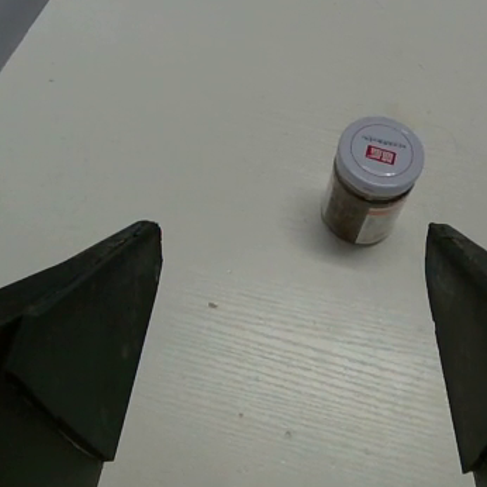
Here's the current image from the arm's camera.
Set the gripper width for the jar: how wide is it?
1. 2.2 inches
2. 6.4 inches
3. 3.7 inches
1.
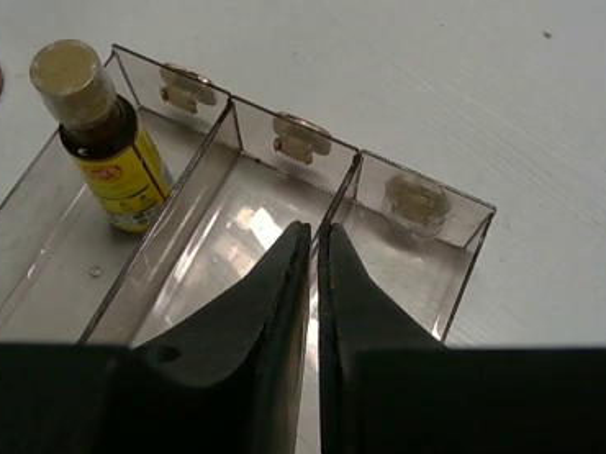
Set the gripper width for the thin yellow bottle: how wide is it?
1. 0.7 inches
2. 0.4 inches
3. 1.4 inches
3.
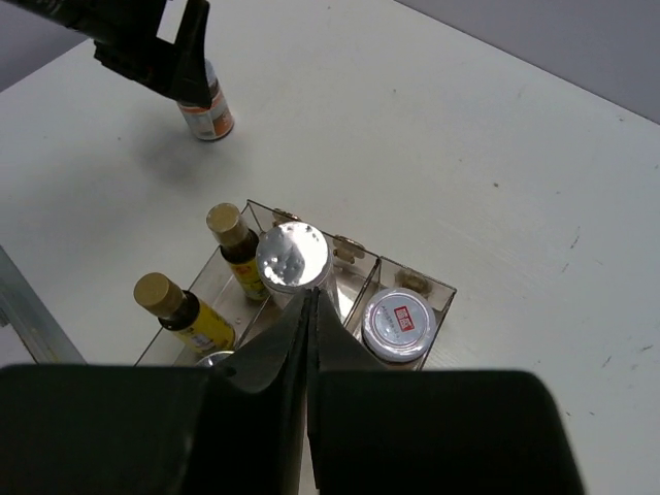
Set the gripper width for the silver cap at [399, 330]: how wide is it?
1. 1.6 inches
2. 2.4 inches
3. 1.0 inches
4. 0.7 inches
2.
